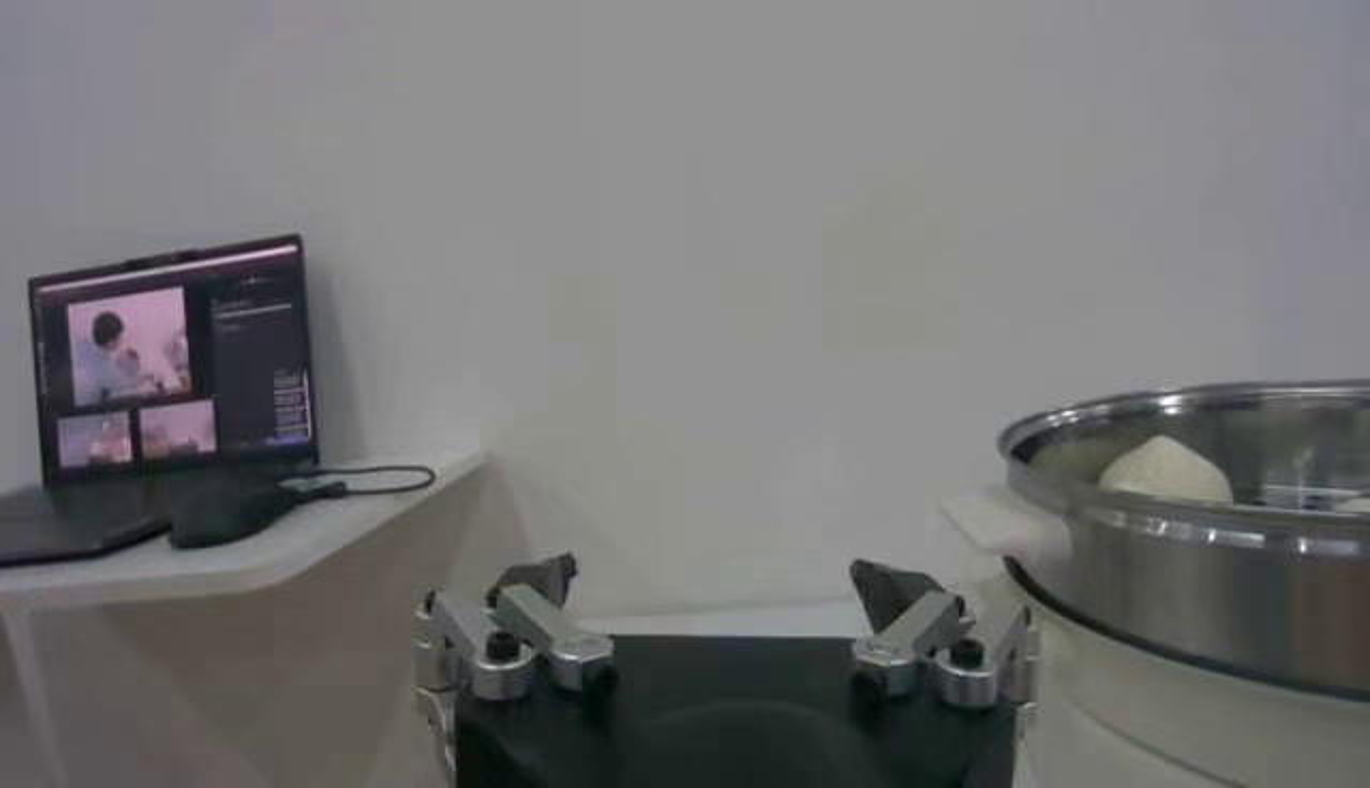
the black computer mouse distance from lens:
53.1 centimeters
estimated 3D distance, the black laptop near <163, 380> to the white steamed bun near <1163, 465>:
96.7 centimeters
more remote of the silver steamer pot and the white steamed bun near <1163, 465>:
the white steamed bun
